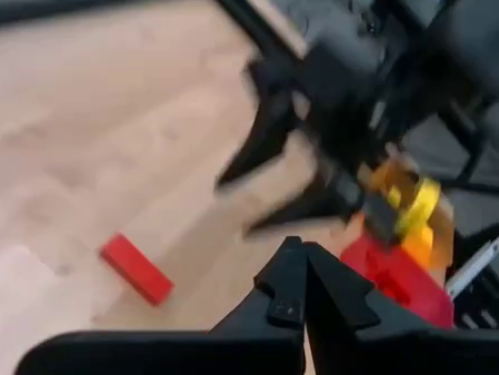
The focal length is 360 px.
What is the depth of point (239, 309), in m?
0.066
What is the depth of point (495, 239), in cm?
70.0
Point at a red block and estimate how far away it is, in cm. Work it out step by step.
Pixel: (120, 253)
Edge pixels: (109, 242), (165, 297)
Size in the image = √((165 - 109)² + (297 - 242)²) = 78 px
Actual size ≈ 7.8 cm
Distance from the camera = focal length · actual size / size in the image = 360 · 7.8 / 78 = 36.0 cm
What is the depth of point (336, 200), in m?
0.258
